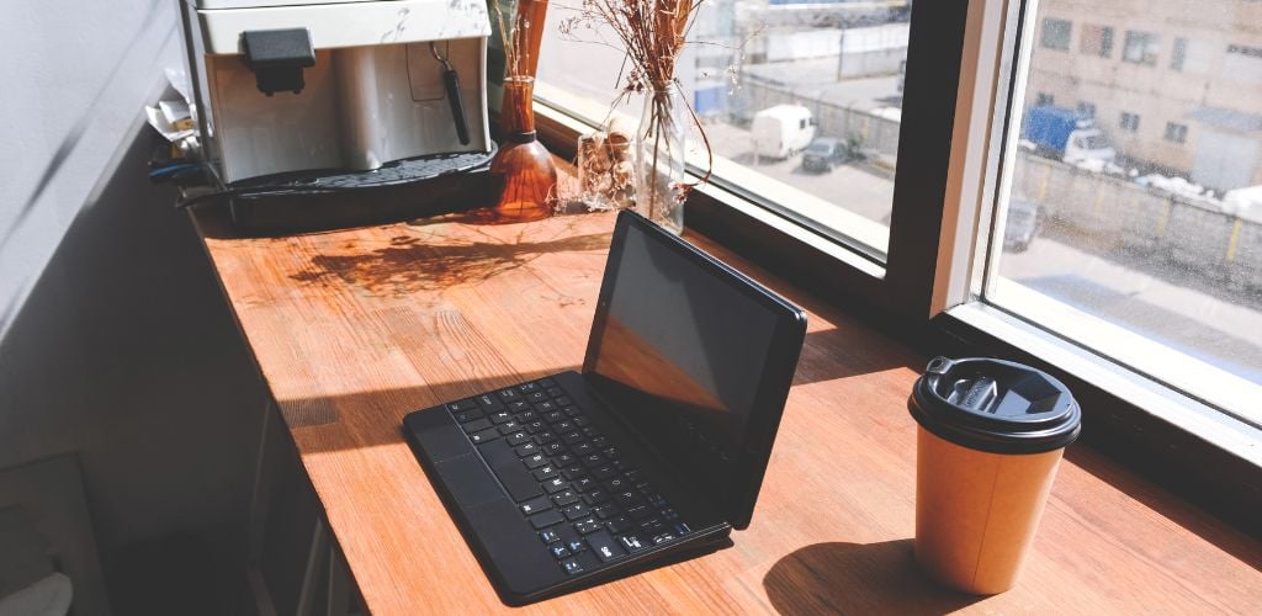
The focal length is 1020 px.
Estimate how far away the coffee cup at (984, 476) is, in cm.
70.0
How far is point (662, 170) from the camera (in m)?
1.351
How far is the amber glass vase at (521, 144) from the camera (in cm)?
152.4
